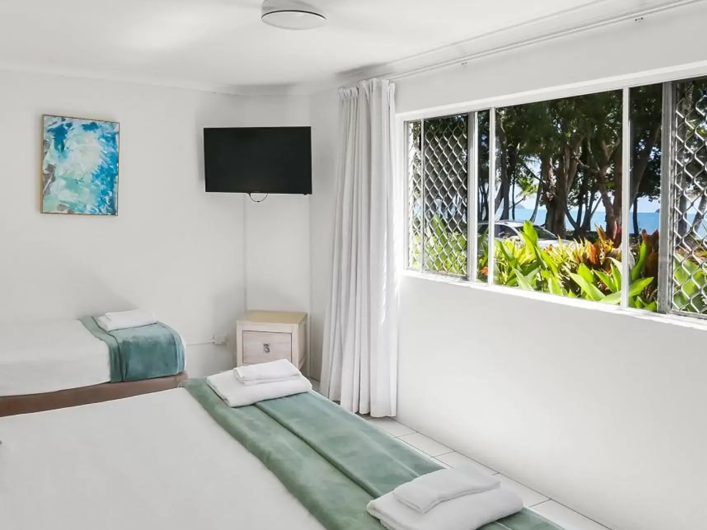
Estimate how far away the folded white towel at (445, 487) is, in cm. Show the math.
Edge pixels: (392, 492), (499, 482)
True size ≈ 31.1 cm
Size in the image = √((499 − 392)² + (492 − 482)²) = 107 px
Focal length ≈ 660 px
Depth = focal length × true size ÷ size in the image = 660 × 31.1 ÷ 107 = 191.8 cm
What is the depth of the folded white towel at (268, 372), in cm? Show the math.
Edge pixels: (237, 379), (299, 369)
True size ≈ 29.2 cm
Size in the image = √((299 − 237)² + (379 − 369)²) = 63 px
Depth = focal length × true size ÷ size in the image = 660 × 29.2 ÷ 63 = 305.9 cm
